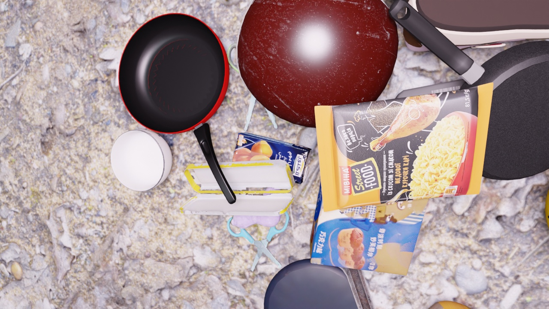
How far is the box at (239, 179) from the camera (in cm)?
67.3
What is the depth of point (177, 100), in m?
0.653
